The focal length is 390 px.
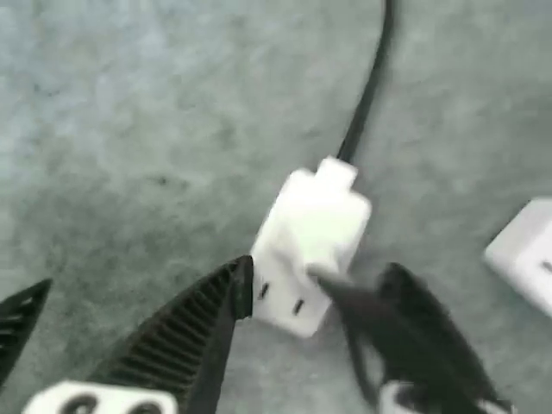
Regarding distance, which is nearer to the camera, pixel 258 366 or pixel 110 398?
pixel 110 398

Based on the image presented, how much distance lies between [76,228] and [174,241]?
34 millimetres

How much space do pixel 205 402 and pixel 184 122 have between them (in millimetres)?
86

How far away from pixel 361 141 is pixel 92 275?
10.5 cm

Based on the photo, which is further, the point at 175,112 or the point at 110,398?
the point at 175,112

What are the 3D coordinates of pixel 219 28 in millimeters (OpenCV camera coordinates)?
(-21, -58, 127)

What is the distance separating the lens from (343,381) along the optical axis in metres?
0.144

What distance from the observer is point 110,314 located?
140mm

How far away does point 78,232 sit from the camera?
13.5 cm

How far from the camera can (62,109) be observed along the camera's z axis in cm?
13.0

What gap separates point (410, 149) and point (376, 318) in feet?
0.213

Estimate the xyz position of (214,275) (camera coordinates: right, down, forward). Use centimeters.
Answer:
(-2.1, 2.0, 11.4)

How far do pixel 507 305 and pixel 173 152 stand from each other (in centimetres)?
13.0

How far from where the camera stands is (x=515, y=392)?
0.145m

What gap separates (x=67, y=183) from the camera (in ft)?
0.437

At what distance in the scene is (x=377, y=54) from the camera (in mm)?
128

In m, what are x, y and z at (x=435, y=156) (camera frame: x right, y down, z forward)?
(0.051, -0.017, 0.133)

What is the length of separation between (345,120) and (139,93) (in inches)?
2.72

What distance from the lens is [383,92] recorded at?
13.0cm

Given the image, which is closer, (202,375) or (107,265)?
(202,375)

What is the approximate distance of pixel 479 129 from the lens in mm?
132
